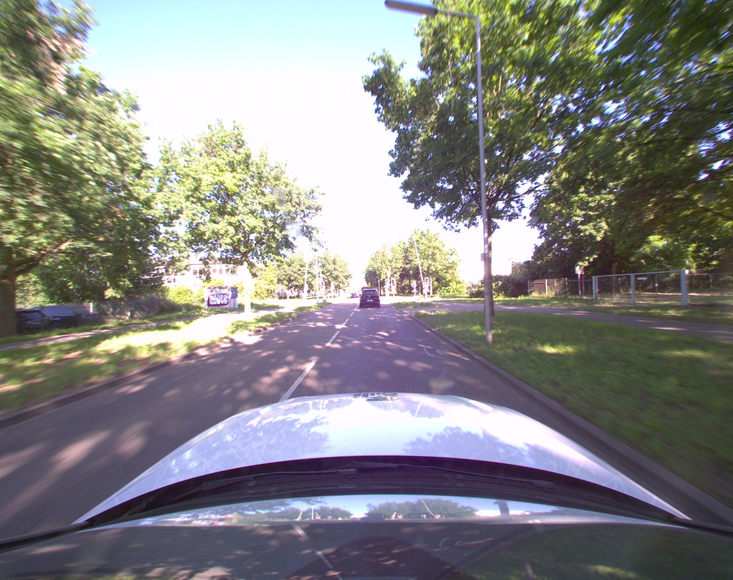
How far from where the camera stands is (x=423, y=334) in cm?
938

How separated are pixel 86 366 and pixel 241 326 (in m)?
7.33

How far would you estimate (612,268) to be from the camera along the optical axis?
24.9 meters

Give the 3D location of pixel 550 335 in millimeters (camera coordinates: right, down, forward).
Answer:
(4878, 1258, 7486)

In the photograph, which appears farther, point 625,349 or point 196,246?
point 196,246

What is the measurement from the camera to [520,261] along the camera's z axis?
33.3 m

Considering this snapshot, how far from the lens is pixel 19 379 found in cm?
510

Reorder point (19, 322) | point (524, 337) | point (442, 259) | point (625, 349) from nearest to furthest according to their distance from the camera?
point (625, 349) → point (524, 337) → point (19, 322) → point (442, 259)

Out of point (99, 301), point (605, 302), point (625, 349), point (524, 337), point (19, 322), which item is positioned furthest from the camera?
point (99, 301)

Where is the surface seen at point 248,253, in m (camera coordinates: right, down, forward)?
(-7.78, -2.17, 17.35)

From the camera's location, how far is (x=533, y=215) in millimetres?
12496

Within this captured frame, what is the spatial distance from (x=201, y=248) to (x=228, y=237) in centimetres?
253

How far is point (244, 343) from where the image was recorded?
8998 mm

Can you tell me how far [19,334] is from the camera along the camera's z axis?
473 inches

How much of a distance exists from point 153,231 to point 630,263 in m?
37.6

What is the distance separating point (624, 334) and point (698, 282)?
121ft

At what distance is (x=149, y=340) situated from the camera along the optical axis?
9.00m

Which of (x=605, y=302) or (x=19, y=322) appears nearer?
(x=19, y=322)

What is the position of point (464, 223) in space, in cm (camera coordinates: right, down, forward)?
(395, -275, 1171)

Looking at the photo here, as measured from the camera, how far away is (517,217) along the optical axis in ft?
41.2

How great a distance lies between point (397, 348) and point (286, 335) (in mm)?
4988

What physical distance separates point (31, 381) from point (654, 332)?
521 inches

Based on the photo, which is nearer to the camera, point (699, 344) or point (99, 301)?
point (699, 344)
